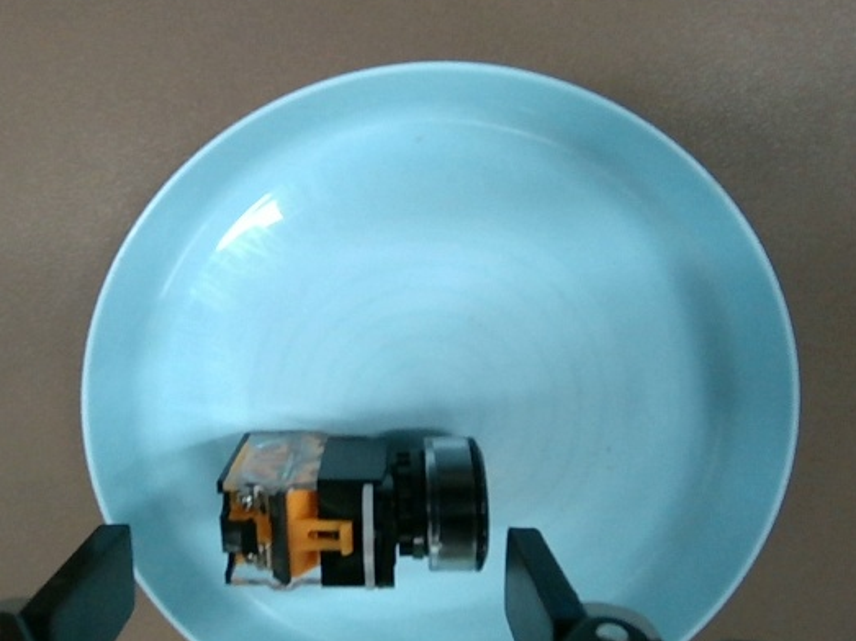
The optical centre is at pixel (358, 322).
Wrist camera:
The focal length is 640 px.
vector from the fingertips to the orange switch, camera axes (x right, y down, z forward), in meters?
(0.009, -0.017, -0.012)

